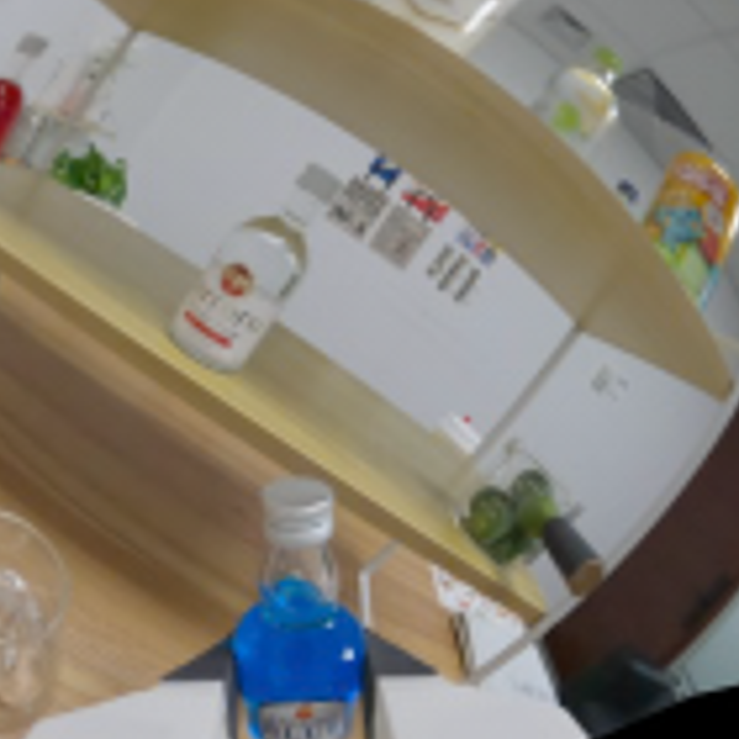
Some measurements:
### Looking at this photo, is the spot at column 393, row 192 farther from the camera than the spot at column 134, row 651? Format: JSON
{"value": true}

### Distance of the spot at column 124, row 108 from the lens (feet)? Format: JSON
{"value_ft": 4.8}

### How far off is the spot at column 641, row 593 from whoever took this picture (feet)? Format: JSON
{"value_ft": 7.5}

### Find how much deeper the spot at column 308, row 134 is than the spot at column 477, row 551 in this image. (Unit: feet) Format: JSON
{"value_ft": 5.3}

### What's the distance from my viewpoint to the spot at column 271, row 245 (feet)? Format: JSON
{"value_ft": 0.6}

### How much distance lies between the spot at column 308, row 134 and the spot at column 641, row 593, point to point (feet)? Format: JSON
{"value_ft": 10.4}

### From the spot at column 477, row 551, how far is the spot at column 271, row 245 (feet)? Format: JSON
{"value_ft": 0.6}

